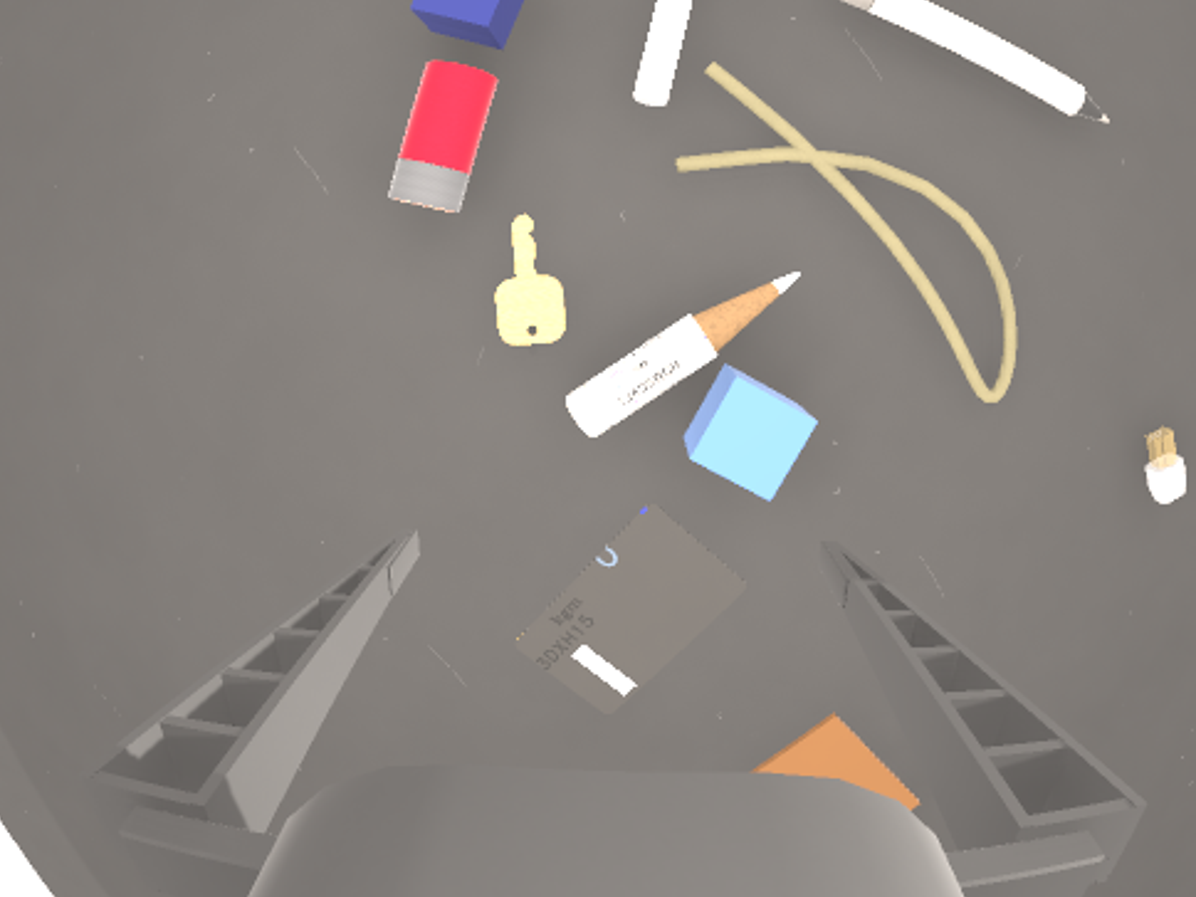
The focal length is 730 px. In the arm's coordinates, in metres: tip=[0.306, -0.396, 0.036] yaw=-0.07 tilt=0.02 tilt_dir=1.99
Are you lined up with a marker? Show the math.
Marker: pixel (665, 359)
Spot straight below the gripper: (624, 444)
Error right in the picture ≈ 0.014 m
Error up in the picture ≈ 0.035 m
Picture right, in the arm's axes = (cos(yaw), sin(yaw)) = (cos(-0.07), sin(-0.07)) = (0.998, -0.070)
Picture up, in the arm's axes = (-sin(yaw), cos(yaw)) = (0.070, 0.998)
Move = error right × picture right + error up × picture up = 0.014 × (0.998, -0.070) + 0.035 × (0.070, 0.998) = (0.016, 0.034) m
Goal = tip + move = (0.306, -0.396) + (0.016, 0.034) = (0.322, -0.362) m
Length of the move = √(0.016² + 0.034²) = 0.038 m
Lined up (within 0.02 m)? 0.038 ≥ 0.02, so no
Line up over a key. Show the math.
Key: pixel (530, 295)
Spot straight below the gripper: (624, 444)
Error right in the picture ≈ -0.035 m
Error up in the picture ≈ 0.056 m
Picture right, in the arm's axes = (cos(yaw), sin(yaw)) = (cos(-0.07), sin(-0.07)) = (0.998, -0.070)
Picture up, in the arm's axes = (-sin(yaw), cos(yaw)) = (0.070, 0.998)
Move = error right × picture right + error up × picture up = -0.035 × (0.998, -0.070) + 0.056 × (0.070, 0.998) = (-0.031, 0.058) m
Goal = tip + move = (0.306, -0.396) + (-0.031, 0.058) = (0.275, -0.338) m
Length of the move = √((-0.031)² + 0.058²) = 0.066 m
Lined up before the move (within 0.02 m)? 0.066 ≥ 0.02, so no
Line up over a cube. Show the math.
Cube: pixel (747, 433)
Spot straight below the gripper: (624, 444)
Error right in the picture ≈ 0.041 m
Error up in the picture ≈ 0.014 m
Picture right, in the arm's axes = (cos(yaw), sin(yaw)) = (cos(-0.07), sin(-0.07)) = (0.998, -0.070)
Picture up, in the arm's axes = (-sin(yaw), cos(yaw)) = (0.070, 0.998)
Move = error right × picture right + error up × picture up = 0.041 × (0.998, -0.070) + 0.014 × (0.070, 0.998) = (0.042, 0.011) m
Goal = tip + move = (0.306, -0.396) + (0.042, 0.011) = (0.348, -0.385) m
Length of the move = √(0.042² + 0.011²) = 0.043 m
Lined up before the move (within 0.02 m)? 0.043 ≥ 0.02, so no
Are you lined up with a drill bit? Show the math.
Drill bit: pixel (673, 11)
Spot straight below the gripper: (624, 444)
Error right in the picture ≈ 0.012 m
Error up in the picture ≈ 0.159 m
Picture right, in the arm's axes = (cos(yaw), sin(yaw)) = (cos(-0.07), sin(-0.07)) = (0.998, -0.070)
Picture up, in the arm's axes = (-sin(yaw), cos(yaw)) = (0.070, 0.998)
Move = error right × picture right + error up × picture up = 0.012 × (0.998, -0.070) + 0.159 × (0.070, 0.998) = (0.023, 0.158) m
Goal = tip + move = (0.306, -0.396) + (0.023, 0.158) = (0.329, -0.238) m
Length of the move = √(0.023² + 0.158²) = 0.160 m
Lined up (within 0.02 m)? 0.160 ≥ 0.02, so no
